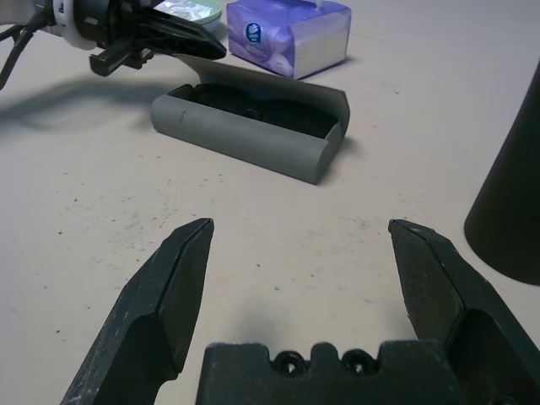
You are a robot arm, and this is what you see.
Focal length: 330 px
**How far does the point at (96, 320) lie from the point of view of this shot?
[a] 6.1 in [b] 2.8 in**
a

**am i right that the point at (318, 191) is further from camera than the point at (180, 346)
[a] No [b] Yes**
b

**How much farther than the point at (414, 211) is the point at (332, 68) from the camera?
[a] 3.7 in [b] 7.2 in**
b

